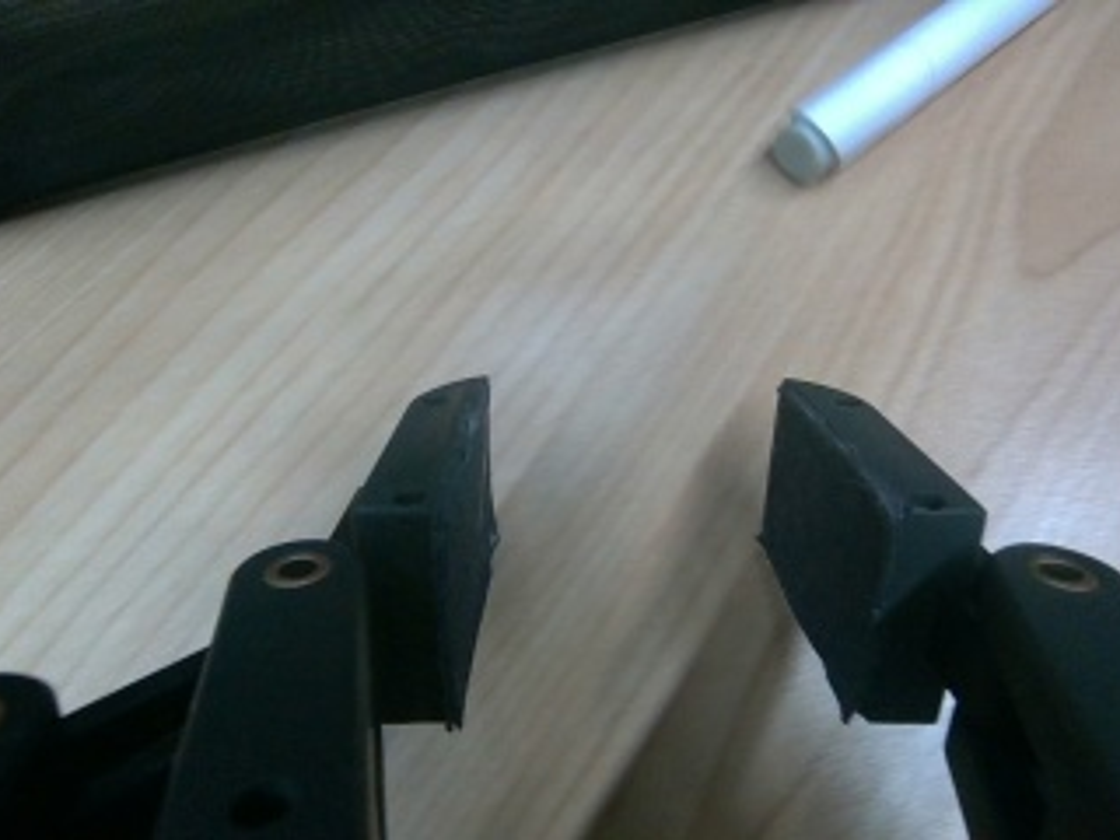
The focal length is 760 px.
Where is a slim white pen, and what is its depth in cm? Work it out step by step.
Pixel: (876, 96)
Edges: (890, 45), (928, 99)
Size in pixels = √((928 - 890)² + (99 - 45)²) = 66 px
Actual size ≈ 1.2 cm
Depth = focal length · actual size / size in pixels = 760 · 1.2 / 66 = 13.8 cm
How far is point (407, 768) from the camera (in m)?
0.098
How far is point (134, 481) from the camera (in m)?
0.116
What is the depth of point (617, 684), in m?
0.101
